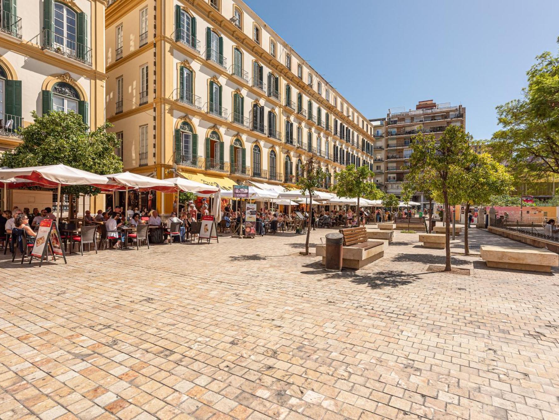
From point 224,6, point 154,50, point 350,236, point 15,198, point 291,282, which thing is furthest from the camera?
point 224,6

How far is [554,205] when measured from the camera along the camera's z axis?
35445mm

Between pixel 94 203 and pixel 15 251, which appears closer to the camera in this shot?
pixel 15 251

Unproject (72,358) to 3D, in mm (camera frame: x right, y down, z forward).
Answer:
(-2032, 1455, 2982)

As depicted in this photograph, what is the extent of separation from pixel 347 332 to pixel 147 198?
18.2 m

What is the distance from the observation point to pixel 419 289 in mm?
6062

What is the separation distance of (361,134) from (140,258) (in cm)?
4835

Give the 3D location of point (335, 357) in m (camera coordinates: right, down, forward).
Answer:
(0.57, 1.50, 3.18)

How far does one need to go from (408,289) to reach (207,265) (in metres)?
4.69

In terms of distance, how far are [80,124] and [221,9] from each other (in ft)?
48.4

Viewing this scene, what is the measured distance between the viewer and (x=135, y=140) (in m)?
19.6

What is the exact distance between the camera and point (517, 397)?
2.62 m

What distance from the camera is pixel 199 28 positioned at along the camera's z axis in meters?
20.4

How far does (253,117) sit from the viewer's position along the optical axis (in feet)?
84.1

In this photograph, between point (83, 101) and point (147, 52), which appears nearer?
point (83, 101)

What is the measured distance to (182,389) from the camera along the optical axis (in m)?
2.55

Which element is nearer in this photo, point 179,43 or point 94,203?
point 94,203

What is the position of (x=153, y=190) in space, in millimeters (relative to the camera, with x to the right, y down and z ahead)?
(-7387, -1122, 17966)

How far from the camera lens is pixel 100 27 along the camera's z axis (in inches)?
631

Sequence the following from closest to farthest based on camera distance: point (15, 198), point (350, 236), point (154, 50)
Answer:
point (350, 236), point (15, 198), point (154, 50)

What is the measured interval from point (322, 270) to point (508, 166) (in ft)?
54.1

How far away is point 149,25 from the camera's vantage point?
18.5 metres

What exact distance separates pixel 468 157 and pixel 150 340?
7.93 metres
